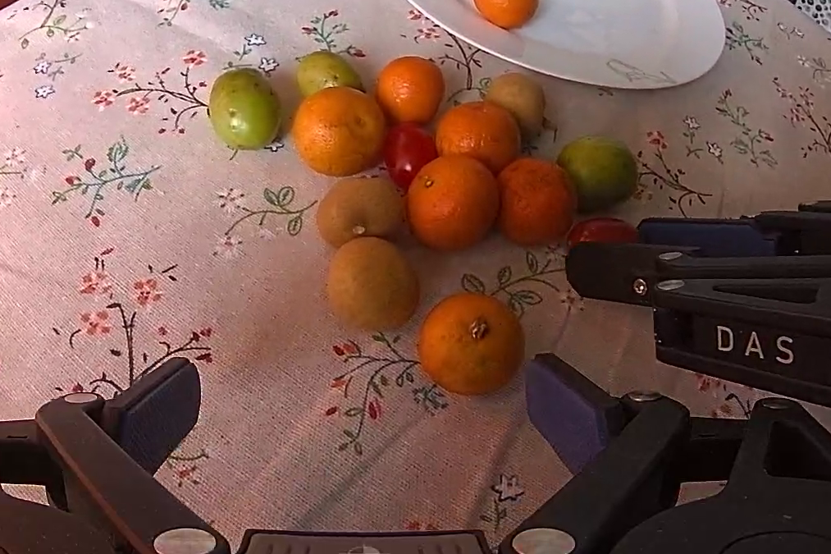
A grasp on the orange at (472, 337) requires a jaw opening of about 3.1 cm.
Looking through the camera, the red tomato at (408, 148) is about 22.2 cm away.
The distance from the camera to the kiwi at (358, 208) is 19.7 cm.
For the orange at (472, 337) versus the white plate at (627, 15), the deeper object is the white plate.
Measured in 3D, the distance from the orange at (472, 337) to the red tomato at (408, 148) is 8.2 cm.
